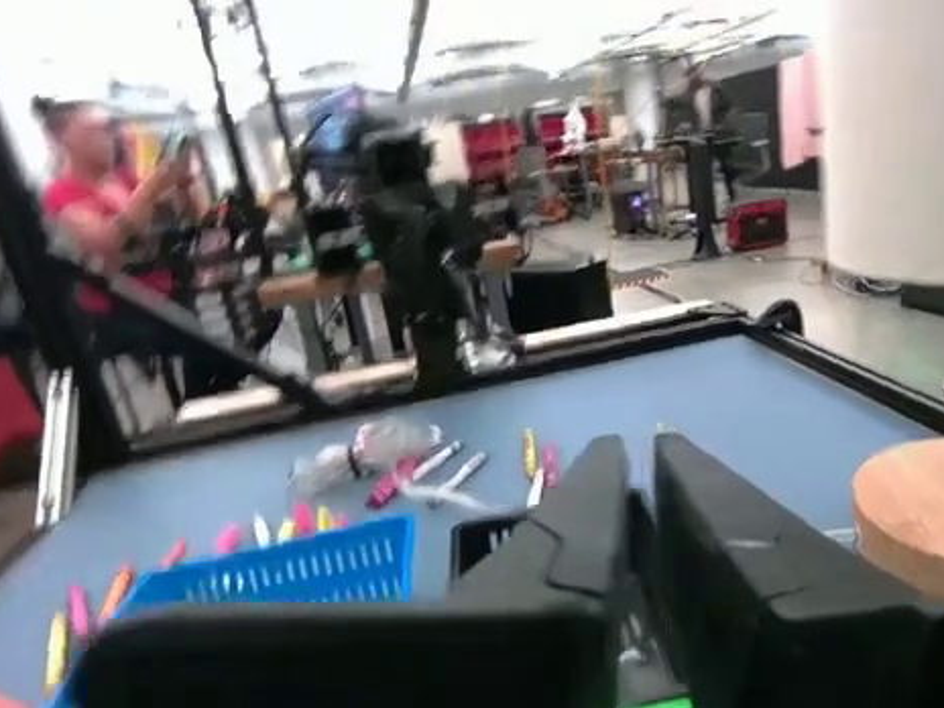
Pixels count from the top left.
the move, not forward, that aims the claw at the yellow crayon seen at (x=57, y=639) (cm)?
Shift 31.4 cm to the left and 23.2 cm down.
How far from the camera would you say the yellow crayon seen at (x=57, y=639) is (cm)?
I'd say 38.6 cm.
